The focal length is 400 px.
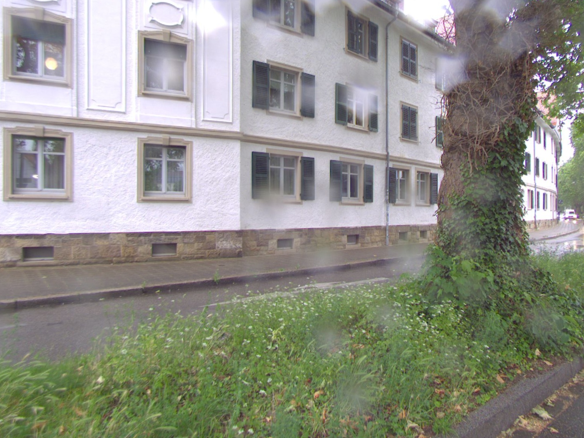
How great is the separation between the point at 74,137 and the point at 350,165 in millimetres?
10136

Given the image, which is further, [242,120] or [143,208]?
[242,120]

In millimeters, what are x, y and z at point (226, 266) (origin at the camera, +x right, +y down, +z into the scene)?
(-1743, 1218, 10884)

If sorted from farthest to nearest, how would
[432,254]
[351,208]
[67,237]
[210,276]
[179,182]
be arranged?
[351,208] > [179,182] > [67,237] > [210,276] > [432,254]

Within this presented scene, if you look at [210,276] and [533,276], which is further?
[210,276]

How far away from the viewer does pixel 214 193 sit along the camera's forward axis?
1265 centimetres

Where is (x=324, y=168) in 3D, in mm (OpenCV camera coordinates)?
(1224, -1849, 15115)

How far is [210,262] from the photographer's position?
38.4ft

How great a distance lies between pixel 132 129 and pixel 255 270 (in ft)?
17.5

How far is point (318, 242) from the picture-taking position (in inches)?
588

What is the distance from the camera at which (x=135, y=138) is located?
38.8ft

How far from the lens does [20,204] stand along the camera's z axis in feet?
35.7

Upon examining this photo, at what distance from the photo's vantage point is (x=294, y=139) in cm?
1420

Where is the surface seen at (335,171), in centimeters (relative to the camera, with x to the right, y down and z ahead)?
(170, -178, 1543)

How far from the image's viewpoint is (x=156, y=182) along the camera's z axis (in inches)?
496

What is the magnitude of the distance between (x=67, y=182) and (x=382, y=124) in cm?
1206

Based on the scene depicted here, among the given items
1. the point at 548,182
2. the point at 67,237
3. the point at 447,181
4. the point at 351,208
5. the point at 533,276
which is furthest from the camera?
the point at 548,182

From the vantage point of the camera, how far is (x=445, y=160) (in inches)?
196

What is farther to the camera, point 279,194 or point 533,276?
point 279,194

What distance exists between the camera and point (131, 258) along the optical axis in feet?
38.5

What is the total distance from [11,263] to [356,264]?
925 cm

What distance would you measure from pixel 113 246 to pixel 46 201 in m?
2.01

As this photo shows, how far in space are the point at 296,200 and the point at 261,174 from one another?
1.65m
